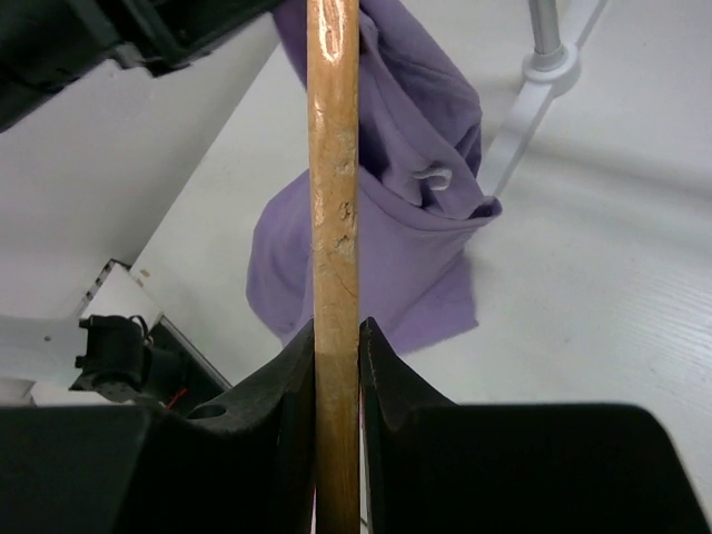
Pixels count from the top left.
Let me know the depth of the point at (654, 298). Approximately 36.0 cm.
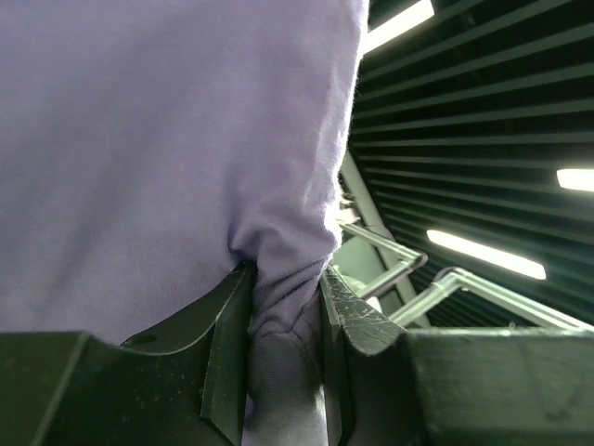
Let me know the depth of the point at (457, 109). Approximately 235.4 cm.
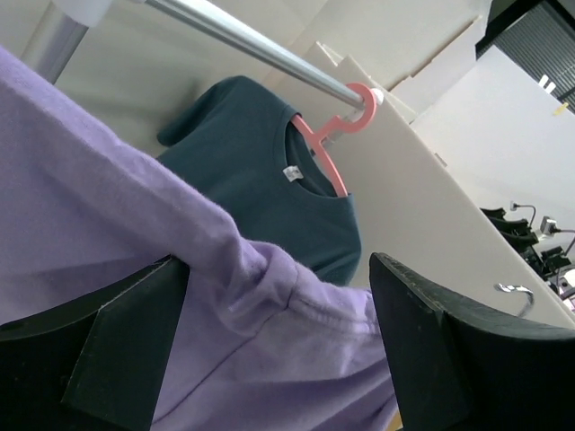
Let me know the depth of the point at (137, 295). Approximately 10.2 cm.
